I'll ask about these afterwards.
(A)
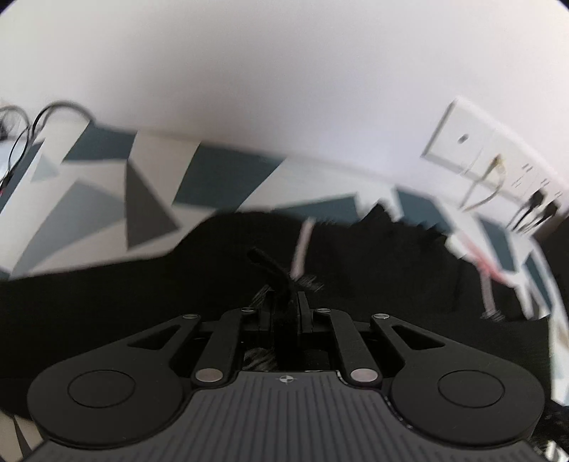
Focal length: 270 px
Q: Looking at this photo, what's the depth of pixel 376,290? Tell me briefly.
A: Around 22.3 centimetres.
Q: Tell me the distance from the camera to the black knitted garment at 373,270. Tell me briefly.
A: The depth is 23.7 centimetres.
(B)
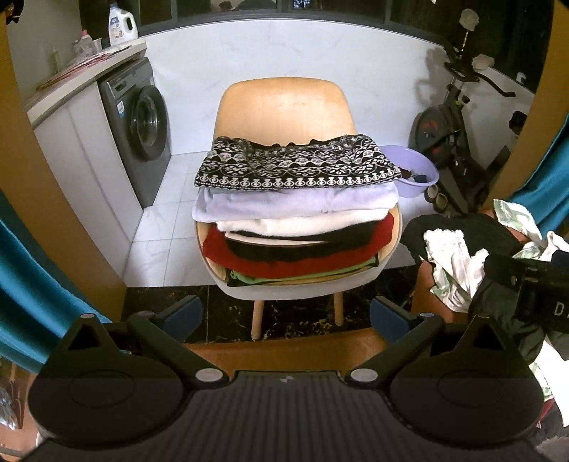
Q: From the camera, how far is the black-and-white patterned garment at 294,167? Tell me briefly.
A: 57.5 centimetres, roughly.
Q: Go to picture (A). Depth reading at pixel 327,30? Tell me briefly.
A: The depth is 21.8 centimetres.
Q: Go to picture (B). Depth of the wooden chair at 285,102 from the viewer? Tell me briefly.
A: About 75.0 centimetres from the camera.
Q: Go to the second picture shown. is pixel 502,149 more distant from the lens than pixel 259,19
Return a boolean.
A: false
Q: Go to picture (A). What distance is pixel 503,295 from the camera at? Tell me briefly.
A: I'd estimate 26.1 centimetres.
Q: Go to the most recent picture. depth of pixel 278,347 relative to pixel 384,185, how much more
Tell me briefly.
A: About 36.7 centimetres further away.
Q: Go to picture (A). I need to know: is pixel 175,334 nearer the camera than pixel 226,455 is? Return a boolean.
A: false
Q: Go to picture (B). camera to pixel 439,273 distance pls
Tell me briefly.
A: It's roughly 60.6 centimetres from the lens.
